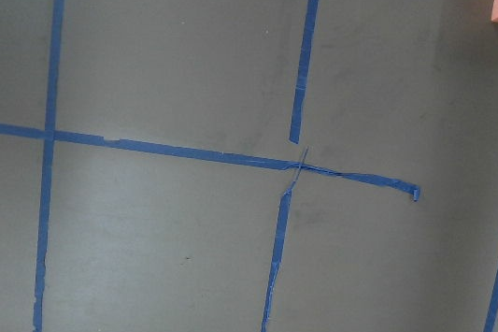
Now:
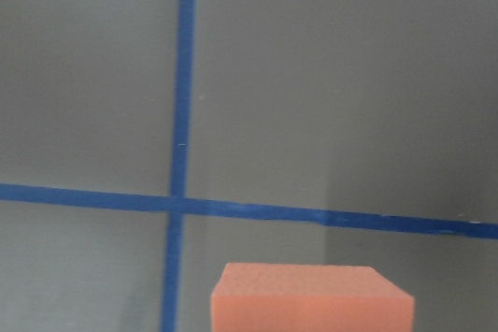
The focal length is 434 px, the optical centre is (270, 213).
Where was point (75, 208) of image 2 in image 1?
out of view
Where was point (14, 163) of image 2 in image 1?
out of view
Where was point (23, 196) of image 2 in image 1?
out of view
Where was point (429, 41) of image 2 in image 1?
out of view
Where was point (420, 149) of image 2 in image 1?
out of view
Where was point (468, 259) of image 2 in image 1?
out of view
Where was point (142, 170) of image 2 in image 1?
out of view
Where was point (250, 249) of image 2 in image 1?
out of view
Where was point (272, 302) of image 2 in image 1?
out of view
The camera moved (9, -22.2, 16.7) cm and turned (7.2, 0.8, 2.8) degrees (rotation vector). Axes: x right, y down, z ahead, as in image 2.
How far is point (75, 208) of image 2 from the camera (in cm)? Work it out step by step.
Same point in image 1: out of view, so can't triangulate
Depth by eye: about 26.6 cm
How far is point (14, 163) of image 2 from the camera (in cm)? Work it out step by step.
Same point in image 1: out of view, so can't triangulate
Depth by eye: about 26.4 cm
